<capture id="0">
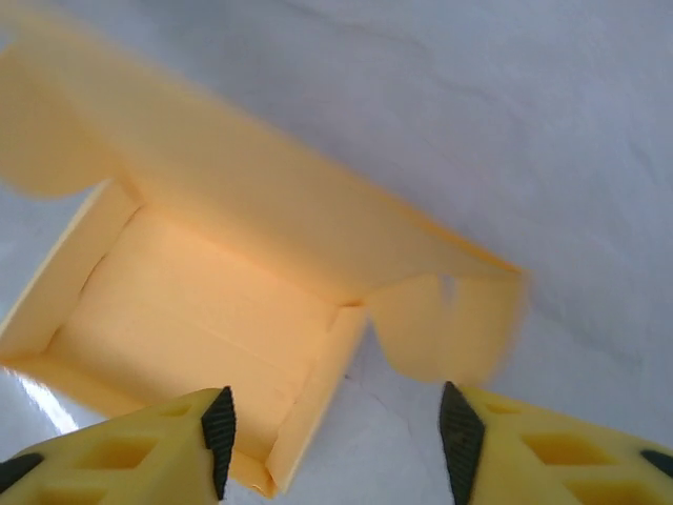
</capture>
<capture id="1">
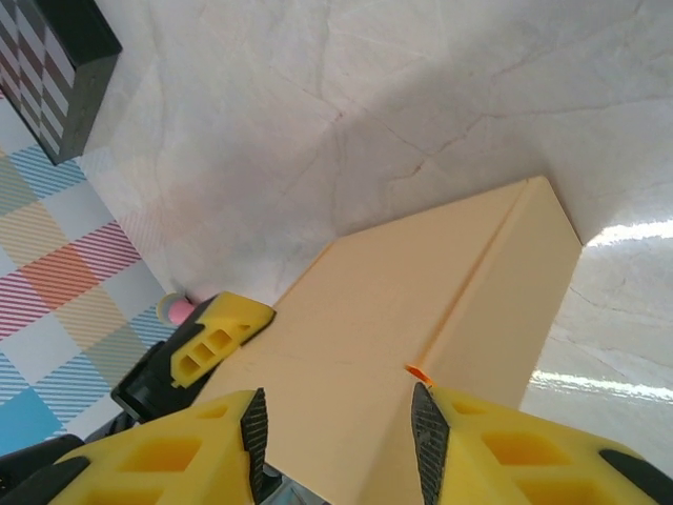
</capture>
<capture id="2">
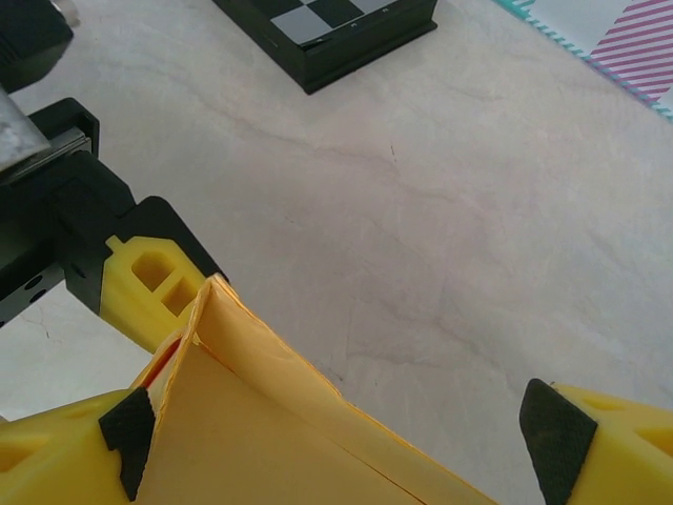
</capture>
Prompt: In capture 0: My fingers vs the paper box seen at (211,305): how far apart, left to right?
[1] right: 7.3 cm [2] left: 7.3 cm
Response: [2] left: 7.3 cm

